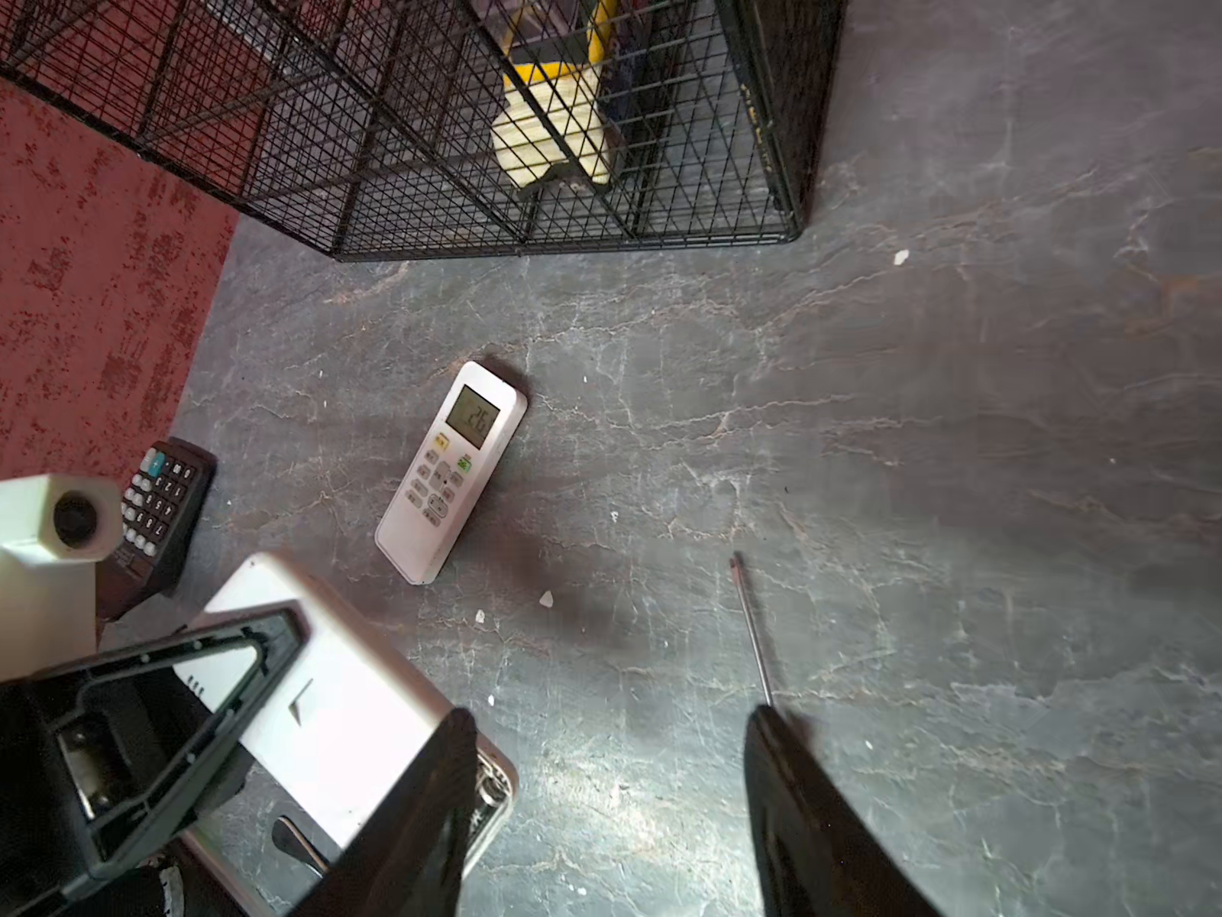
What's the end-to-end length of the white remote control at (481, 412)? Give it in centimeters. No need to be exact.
around 13 centimeters
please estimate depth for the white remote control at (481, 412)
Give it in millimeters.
around 321 millimeters
